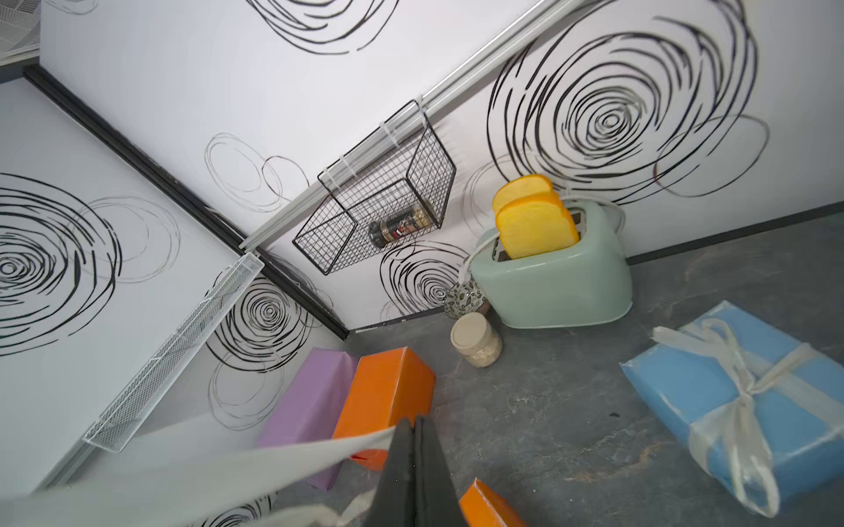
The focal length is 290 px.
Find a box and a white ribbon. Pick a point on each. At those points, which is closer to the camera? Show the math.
Box: at (391, 394), depth ≈ 54.0 cm
White ribbon: at (731, 423), depth ≈ 27.2 cm
Compare the depths: 27.2 < 54.0
Closer to the camera: white ribbon
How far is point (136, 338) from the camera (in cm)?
65.5
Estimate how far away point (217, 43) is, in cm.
50.6
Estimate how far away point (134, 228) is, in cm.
70.0
